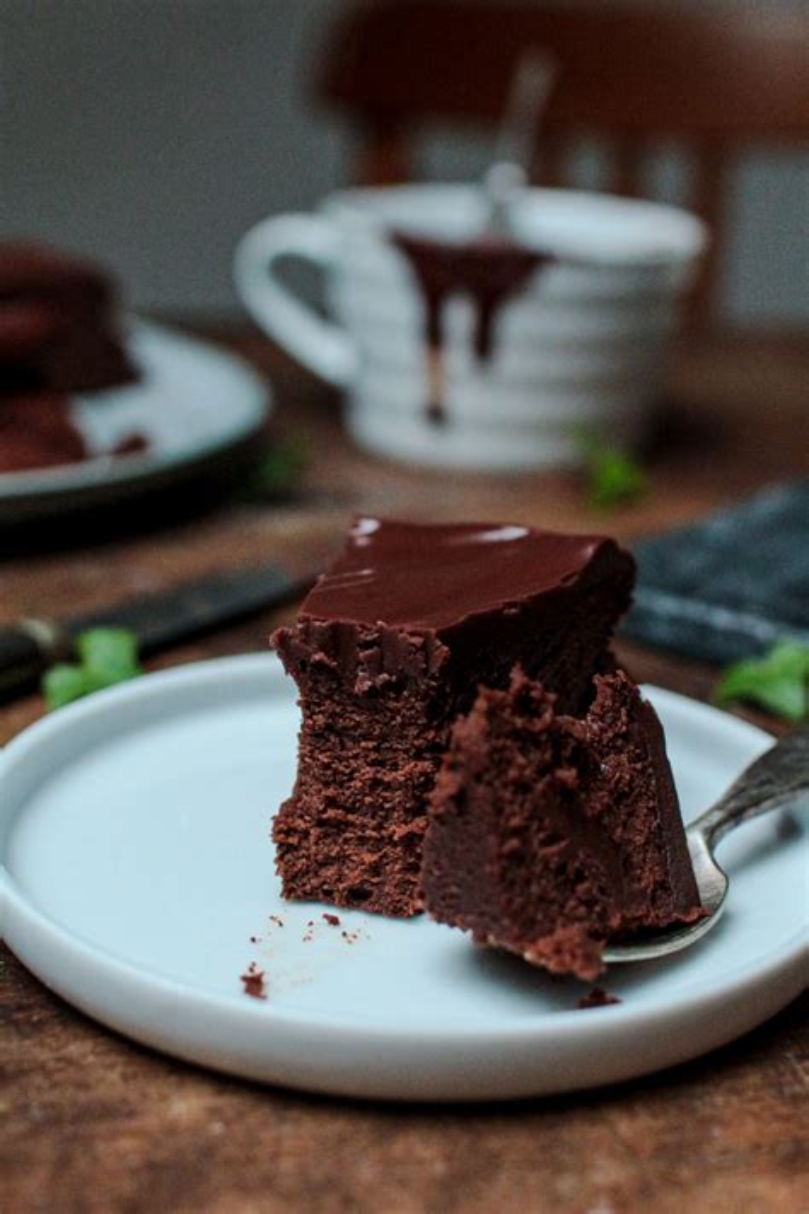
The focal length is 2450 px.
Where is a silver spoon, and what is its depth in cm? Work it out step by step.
Position in the image: (517, 139)
Opposite edges: (492, 234), (540, 52)
Apparent size = √((540 − 492)² + (234 − 52)²) = 188 px
Physical size ≈ 6.4 cm
Depth = focal length × physical size / apparent size = 2450 × 6.4 / 188 = 83.4 cm
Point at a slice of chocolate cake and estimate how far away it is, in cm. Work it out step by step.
Position in the image: (420, 683)
Opposite edges: (280, 875), (533, 530)
Apparent size = √((533 − 280)² + (875 − 530)²) = 428 px
Physical size ≈ 7.2 cm
Depth = focal length × physical size / apparent size = 2450 × 7.2 / 428 = 41.2 cm
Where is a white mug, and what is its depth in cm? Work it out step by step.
Position in the image: (533, 328)
Opposite edges: (250, 311), (673, 328)
Apparent size = √((673 − 250)² + (328 − 311)²) = 423 px
Physical size ≈ 11.1 cm
Depth = focal length × physical size / apparent size = 2450 × 11.1 / 423 = 64.3 cm
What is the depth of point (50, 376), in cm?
62.8
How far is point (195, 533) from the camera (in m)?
0.58
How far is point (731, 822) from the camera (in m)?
0.42
